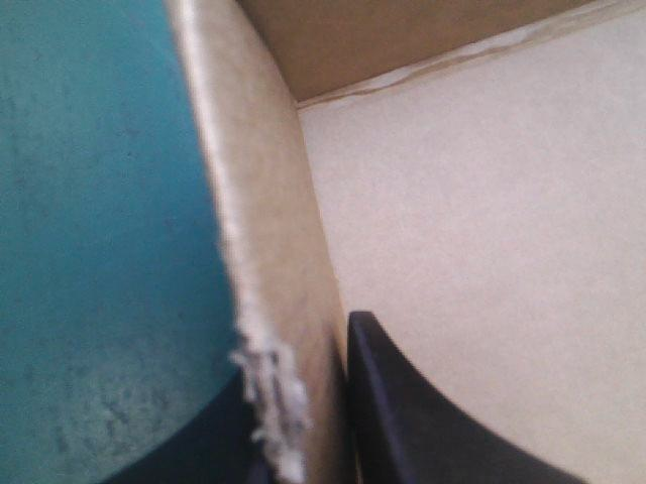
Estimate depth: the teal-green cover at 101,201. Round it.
0.18 m
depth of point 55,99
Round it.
0.18 m
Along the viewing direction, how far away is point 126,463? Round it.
0.17 m
